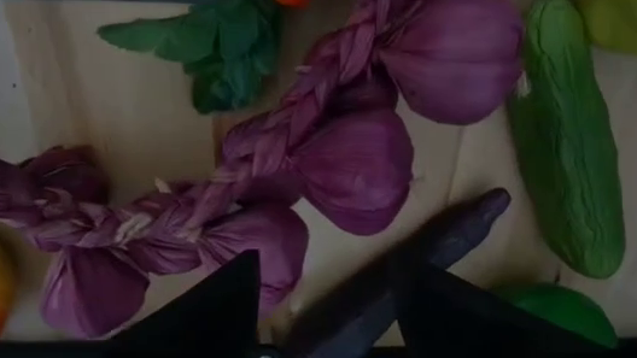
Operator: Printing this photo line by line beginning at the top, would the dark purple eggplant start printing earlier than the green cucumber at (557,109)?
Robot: no
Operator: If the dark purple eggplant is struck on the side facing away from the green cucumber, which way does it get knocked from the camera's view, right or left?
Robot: right
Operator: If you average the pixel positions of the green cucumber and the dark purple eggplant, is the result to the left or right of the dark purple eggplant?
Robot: right
